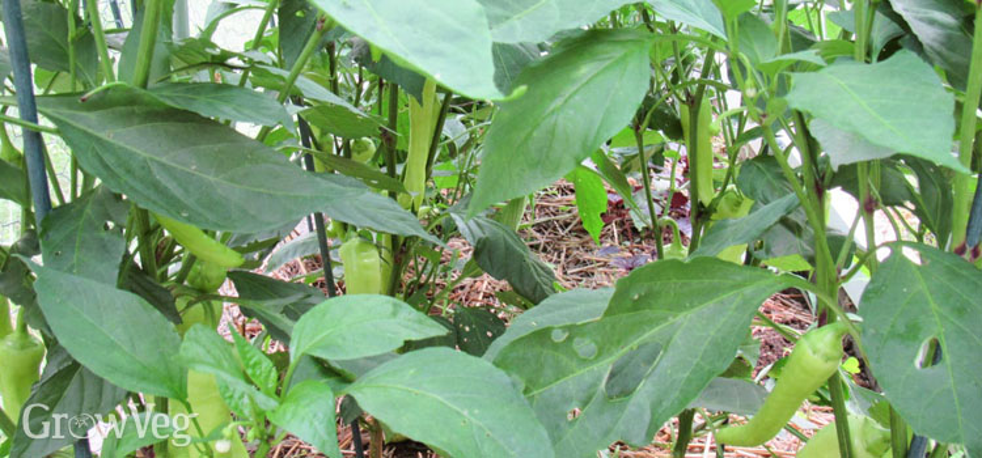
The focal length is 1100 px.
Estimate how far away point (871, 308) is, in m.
0.645
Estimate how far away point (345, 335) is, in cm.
60.0
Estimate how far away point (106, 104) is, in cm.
64.1
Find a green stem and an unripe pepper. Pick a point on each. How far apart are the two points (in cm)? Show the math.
Green stem: at (299, 68), depth ≈ 69.5 cm
Unripe pepper: at (792, 386), depth ≈ 69.9 cm
Gap across the image ≈ 37.4 cm
Depth gap = 69.9 - 69.5 = 0.4 cm
Straight-line distance = sqrt(gap across the image^2 + depth gap^2) = sqrt(37.4^2 + 0.4^2) = 37.4 cm
